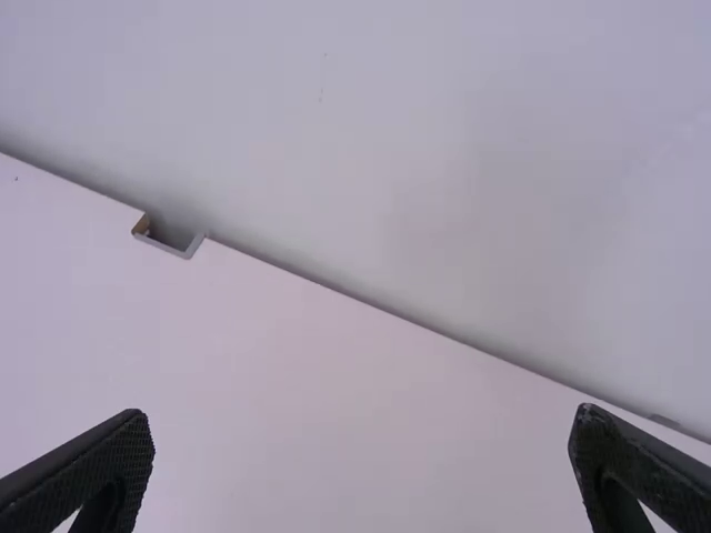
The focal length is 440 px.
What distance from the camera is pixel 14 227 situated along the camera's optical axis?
0.41 m

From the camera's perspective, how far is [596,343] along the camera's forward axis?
0.41m

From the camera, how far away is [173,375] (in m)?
0.37

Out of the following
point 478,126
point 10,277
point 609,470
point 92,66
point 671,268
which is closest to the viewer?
point 609,470

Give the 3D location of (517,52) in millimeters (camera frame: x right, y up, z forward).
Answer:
(88, 120, 237)

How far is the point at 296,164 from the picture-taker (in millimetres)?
357

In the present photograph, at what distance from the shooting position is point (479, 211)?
33.3 cm

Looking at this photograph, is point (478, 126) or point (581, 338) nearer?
point (478, 126)

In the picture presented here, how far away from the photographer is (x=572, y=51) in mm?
228

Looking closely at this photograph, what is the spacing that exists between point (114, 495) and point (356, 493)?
315mm

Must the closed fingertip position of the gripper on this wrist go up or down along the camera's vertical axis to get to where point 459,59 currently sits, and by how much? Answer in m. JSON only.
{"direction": "up", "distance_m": 0.157}

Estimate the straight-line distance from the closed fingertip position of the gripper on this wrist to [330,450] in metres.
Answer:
0.30

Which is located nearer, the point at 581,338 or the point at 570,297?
the point at 570,297

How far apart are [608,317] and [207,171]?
0.38m

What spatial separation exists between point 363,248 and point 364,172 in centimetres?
9.0

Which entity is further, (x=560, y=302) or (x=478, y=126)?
(x=560, y=302)

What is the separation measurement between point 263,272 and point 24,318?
20.7 centimetres

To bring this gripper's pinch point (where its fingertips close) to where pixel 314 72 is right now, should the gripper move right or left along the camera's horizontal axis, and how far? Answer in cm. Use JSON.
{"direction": "left", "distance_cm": 2.8}

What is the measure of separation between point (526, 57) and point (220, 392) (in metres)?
0.34

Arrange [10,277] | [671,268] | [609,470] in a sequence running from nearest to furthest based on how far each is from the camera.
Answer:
1. [609,470]
2. [671,268]
3. [10,277]

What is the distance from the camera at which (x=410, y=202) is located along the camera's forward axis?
349 millimetres

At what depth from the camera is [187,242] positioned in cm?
49.8

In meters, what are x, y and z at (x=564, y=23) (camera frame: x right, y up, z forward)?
(0.106, 0.126, 0.219)

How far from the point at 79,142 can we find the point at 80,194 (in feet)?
0.17

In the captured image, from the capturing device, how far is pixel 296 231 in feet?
1.39

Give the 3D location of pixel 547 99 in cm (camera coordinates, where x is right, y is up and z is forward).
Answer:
(11.0, 10.0, 25.1)

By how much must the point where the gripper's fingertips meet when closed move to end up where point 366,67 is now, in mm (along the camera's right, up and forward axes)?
(5, 163, 176)
